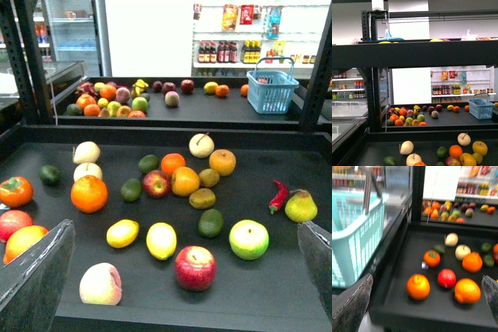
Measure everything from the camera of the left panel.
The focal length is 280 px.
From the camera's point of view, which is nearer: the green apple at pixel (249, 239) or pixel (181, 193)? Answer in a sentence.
It's the green apple at pixel (249, 239).
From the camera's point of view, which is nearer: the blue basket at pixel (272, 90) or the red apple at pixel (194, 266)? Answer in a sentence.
It's the red apple.
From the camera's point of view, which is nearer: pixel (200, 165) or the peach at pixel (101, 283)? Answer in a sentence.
It's the peach at pixel (101, 283).
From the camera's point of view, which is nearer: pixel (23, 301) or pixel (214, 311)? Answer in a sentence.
It's pixel (23, 301).
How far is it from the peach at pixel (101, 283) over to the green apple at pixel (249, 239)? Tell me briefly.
Somewhere around 31.2 centimeters.
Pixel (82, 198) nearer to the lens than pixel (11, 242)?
no
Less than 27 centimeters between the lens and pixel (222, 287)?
no
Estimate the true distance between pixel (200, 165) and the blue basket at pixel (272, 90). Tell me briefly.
Straight line: 67.2 centimeters.
